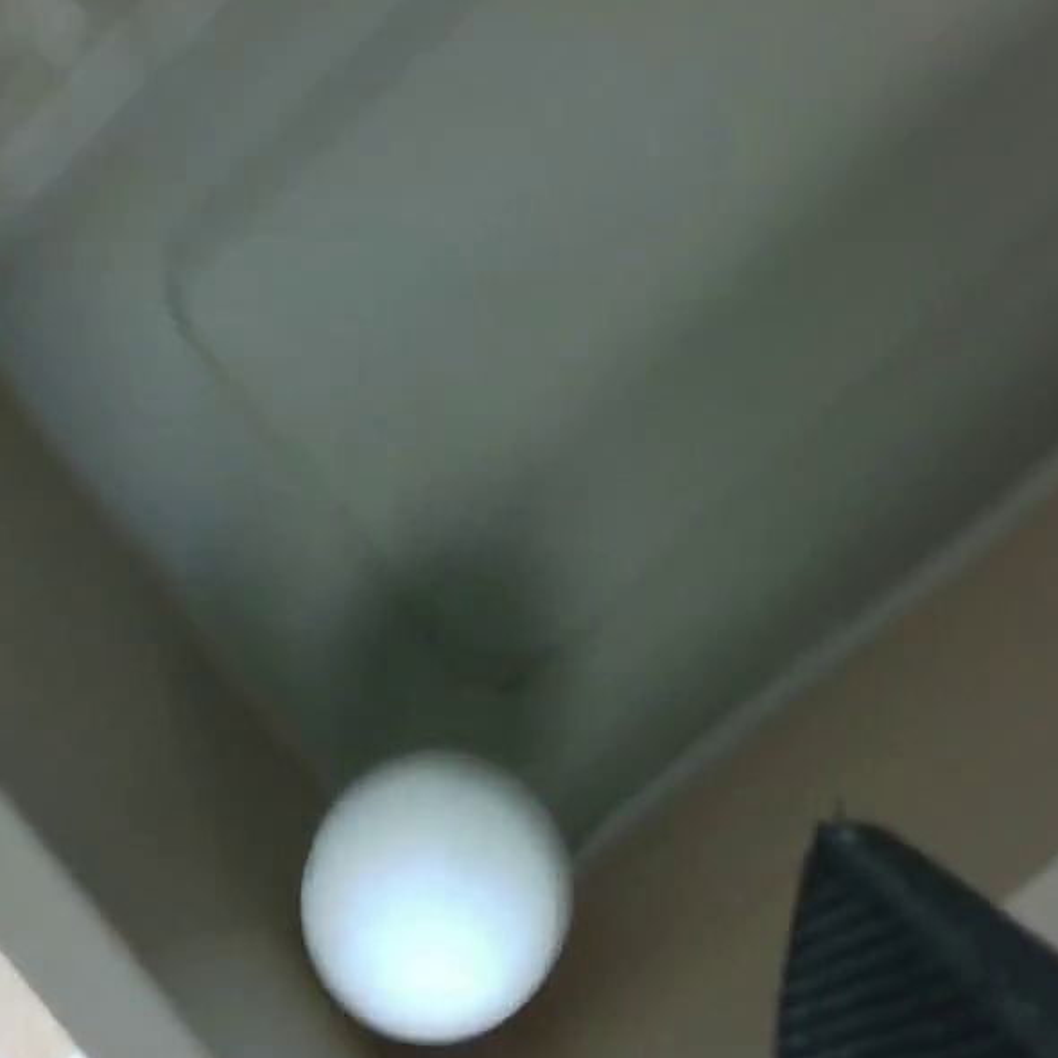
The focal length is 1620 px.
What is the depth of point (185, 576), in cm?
30.5
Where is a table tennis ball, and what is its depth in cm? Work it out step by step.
Pixel: (440, 870)
Edge pixels: (335, 997), (533, 799)
Span in pixels = √((533 − 335)² + (997 − 799)²) = 280 px
Real span ≈ 4.2 cm
Distance = focal length × real span / span in pixels = 1620 × 4.2 / 280 = 24.3 cm
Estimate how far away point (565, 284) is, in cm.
29.5
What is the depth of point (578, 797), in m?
0.298
